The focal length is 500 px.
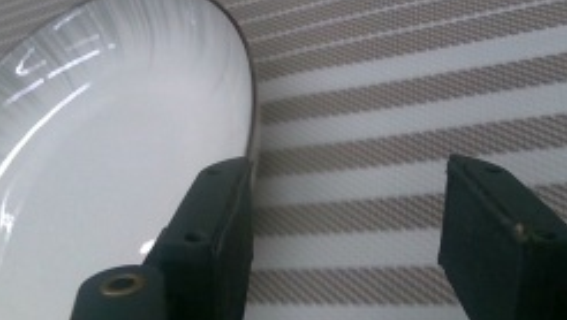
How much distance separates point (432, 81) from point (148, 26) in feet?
0.426

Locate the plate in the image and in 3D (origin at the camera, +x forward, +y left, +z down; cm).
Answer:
(47,183), at (24.0, 11.1, 1.1)

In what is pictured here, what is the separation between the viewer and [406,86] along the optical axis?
179 millimetres

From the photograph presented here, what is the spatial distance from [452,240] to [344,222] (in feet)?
0.227

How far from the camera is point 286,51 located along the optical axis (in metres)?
0.214

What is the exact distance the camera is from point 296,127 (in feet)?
0.630

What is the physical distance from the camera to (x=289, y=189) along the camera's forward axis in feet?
0.591

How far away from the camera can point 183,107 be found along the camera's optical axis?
0.218 m

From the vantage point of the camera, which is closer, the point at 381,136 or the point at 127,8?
the point at 381,136

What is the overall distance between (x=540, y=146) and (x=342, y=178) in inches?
2.48

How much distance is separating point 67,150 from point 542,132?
0.204m

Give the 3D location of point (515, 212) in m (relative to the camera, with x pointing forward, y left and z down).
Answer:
(0.076, -0.036, 0.008)

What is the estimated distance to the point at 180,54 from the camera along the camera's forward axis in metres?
0.222

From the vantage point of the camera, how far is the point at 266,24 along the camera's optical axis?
0.229 meters

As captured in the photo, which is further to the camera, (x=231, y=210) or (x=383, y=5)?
(x=383, y=5)

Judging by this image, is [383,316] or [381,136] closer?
[383,316]

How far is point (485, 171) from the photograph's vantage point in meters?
0.091

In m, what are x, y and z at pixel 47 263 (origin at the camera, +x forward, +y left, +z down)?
(0.216, 0.100, 0.044)
